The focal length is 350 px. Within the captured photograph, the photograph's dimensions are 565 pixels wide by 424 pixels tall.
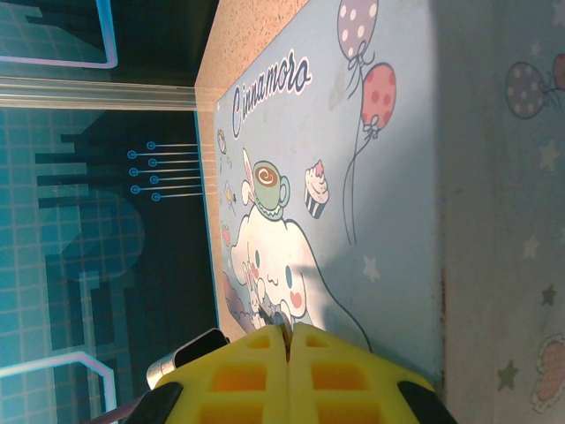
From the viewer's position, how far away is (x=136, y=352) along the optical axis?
676 millimetres

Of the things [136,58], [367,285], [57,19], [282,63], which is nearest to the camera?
[367,285]

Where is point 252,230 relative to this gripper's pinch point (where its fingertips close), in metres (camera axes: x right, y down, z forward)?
(-0.015, -0.028, 0.054)

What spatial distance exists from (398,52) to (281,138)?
53 millimetres

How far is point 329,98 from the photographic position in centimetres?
9.0

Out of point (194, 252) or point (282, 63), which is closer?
point (282, 63)

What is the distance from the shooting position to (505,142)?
0.072m

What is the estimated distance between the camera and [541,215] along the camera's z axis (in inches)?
3.12

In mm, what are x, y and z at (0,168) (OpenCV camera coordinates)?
(-520, -87, 627)

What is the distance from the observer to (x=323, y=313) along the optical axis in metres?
0.104

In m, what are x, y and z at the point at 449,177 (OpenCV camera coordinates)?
(0.031, -0.007, 0.065)

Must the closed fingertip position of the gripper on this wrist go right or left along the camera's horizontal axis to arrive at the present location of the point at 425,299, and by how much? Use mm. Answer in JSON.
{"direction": "right", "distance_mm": 27}

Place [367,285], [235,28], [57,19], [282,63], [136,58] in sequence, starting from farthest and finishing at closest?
[136,58], [57,19], [235,28], [282,63], [367,285]

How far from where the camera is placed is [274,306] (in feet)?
0.442

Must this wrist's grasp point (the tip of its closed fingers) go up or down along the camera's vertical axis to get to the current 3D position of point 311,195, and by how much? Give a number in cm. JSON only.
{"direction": "up", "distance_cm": 4.0}

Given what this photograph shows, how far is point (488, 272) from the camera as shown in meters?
0.072

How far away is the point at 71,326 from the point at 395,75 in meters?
0.746

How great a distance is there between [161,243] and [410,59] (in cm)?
71.5

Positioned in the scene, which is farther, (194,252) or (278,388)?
(194,252)

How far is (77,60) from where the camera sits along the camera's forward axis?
0.600 m

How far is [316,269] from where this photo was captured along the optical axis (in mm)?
105

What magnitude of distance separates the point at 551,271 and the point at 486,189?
0.030m

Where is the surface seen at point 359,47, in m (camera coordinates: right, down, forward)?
(0.017, -0.038, 0.077)

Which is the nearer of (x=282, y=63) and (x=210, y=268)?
(x=282, y=63)

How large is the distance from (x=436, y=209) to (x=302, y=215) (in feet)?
0.161

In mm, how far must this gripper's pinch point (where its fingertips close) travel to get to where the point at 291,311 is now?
30

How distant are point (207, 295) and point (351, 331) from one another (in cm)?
69.0
